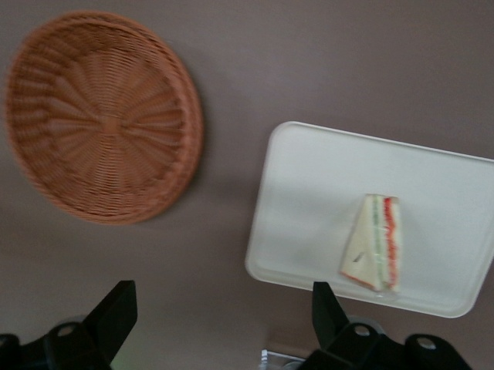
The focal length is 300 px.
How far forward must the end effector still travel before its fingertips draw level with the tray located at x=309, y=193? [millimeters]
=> 312 mm
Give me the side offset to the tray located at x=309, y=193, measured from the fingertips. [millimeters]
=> 108 mm right
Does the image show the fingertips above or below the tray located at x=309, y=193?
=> below
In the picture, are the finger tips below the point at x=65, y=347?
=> no
